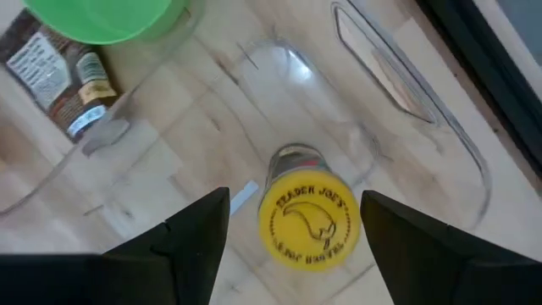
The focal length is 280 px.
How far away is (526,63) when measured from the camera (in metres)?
0.207

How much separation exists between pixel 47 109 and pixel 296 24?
222mm

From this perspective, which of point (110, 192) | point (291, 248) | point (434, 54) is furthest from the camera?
point (110, 192)

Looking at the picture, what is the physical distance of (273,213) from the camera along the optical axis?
12.6 centimetres

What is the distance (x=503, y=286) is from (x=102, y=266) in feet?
0.215

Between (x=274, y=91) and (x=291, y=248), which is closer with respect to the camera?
(x=291, y=248)

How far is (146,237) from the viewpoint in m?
0.065

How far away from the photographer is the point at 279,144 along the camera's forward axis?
23.3 centimetres

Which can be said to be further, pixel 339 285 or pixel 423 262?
pixel 339 285

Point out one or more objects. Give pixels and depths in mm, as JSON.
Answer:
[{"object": "yellow-lidded jar", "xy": [308, 218], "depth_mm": 125}]

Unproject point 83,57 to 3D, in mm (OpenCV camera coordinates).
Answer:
(-150, -77, 217)

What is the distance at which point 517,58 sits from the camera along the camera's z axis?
20.7 cm

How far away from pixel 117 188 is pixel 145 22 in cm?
14.5

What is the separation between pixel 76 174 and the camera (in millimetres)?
248

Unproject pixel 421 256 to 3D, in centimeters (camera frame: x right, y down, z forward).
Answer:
(3.8, 2.6, 7.0)

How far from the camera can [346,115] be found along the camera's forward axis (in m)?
0.227

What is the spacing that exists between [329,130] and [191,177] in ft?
0.413

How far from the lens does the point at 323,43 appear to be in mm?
218
